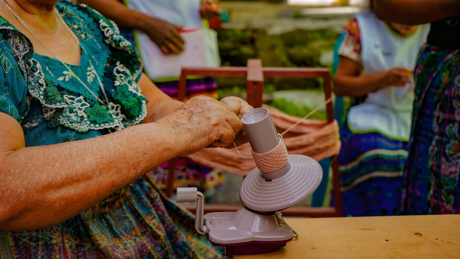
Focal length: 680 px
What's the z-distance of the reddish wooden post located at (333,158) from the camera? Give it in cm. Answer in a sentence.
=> Along the camera's viewing axis, the reddish wooden post located at (333,158) is 176 cm out.
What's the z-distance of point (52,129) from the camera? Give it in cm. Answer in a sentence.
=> Along the camera's viewing axis, point (52,129) is 124 cm out.
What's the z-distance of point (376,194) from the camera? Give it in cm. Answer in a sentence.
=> Along the camera's viewing axis, point (376,194) is 190 cm out.
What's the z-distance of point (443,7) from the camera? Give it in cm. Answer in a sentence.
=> Along the camera's viewing axis, point (443,7) is 145 cm out.
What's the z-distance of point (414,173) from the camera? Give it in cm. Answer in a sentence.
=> Along the camera's viewing axis, point (414,173) is 162 cm out.
